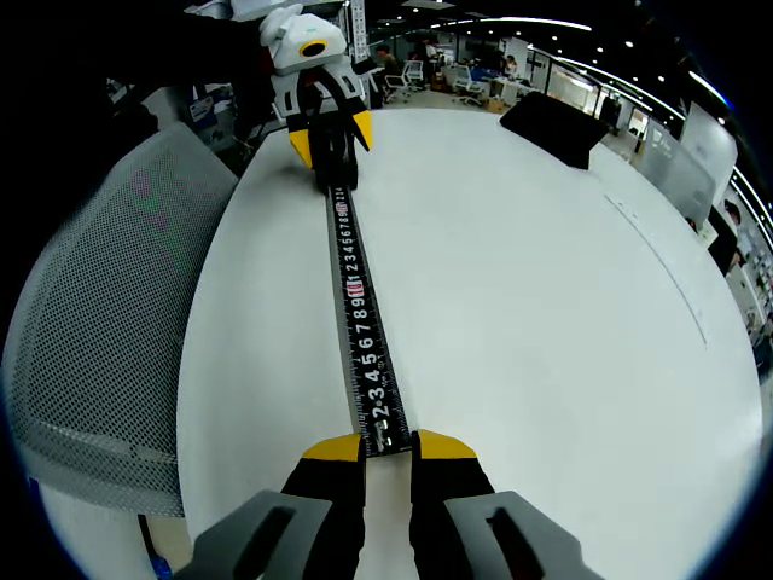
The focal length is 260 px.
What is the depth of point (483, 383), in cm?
14.2
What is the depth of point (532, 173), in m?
0.28
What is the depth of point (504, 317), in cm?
16.6
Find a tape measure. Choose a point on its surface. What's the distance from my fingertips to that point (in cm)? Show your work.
Where the fingertips would meet: at (396, 423), depth ≈ 12.5 cm
Tape measure: at (368, 371), depth ≈ 13.6 cm
Forward = object depth - fingertip depth = 13.6 - 12.5 = 1.1 cm
Right of the fingertips ≈ -1.5 cm
Down from the fingertips ≈ -2.7 cm
Straight-line distance = √(forward² + right² + down²) = √(1.1² + (-1.5)² + (-2.7)²) = 3.3 cm
